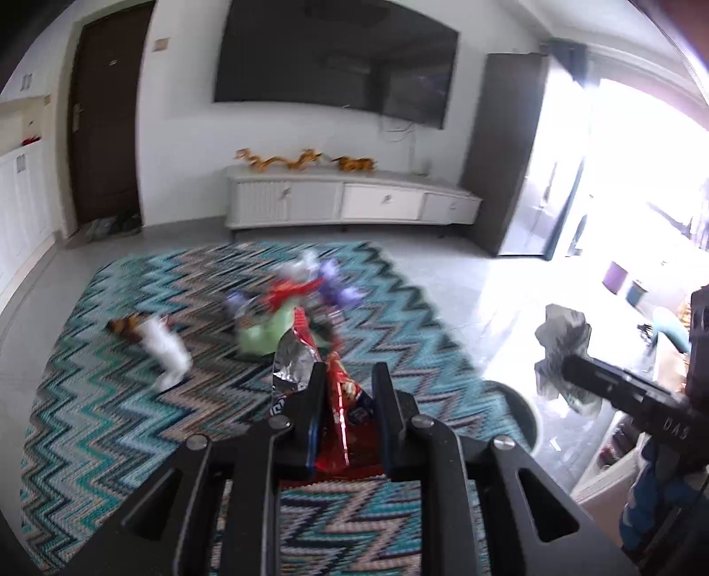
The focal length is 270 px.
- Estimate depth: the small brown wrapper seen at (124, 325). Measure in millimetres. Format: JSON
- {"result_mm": 242}
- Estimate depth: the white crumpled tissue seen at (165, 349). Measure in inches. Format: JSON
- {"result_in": 9.1}
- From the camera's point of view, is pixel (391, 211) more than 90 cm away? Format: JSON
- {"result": true}
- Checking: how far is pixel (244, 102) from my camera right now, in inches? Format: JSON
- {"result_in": 45.3}
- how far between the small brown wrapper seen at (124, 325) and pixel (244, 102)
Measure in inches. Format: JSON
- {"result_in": 58.5}
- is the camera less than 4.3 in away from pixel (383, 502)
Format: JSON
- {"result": false}
